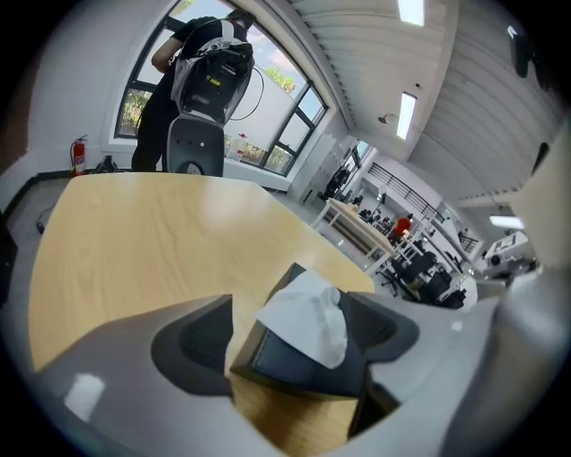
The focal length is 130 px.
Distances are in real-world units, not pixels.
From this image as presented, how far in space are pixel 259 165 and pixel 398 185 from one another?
16.621 ft

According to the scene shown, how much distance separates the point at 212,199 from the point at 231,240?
0.473ft

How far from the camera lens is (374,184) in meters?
4.628

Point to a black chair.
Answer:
(196, 147)

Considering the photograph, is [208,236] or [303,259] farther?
[303,259]

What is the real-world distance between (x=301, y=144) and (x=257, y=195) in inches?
129.59

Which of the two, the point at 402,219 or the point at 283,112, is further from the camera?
the point at 402,219

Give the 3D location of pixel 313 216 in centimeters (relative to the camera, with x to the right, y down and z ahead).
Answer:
(63.8, -30.9, 323.6)

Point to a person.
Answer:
(196, 37)

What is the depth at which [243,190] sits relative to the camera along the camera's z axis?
0.440 metres

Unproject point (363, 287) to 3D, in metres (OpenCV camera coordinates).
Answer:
(0.204, 0.158, 0.318)

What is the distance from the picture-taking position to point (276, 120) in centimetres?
218.0

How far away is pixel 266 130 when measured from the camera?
221.6cm

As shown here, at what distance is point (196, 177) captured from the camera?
348 millimetres

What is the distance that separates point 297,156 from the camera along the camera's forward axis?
3.230 meters

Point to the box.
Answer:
(299, 364)

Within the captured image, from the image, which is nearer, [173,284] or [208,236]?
[173,284]

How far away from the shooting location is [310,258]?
0.312m

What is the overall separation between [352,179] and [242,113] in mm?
4437

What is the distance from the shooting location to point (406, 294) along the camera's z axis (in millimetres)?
2630
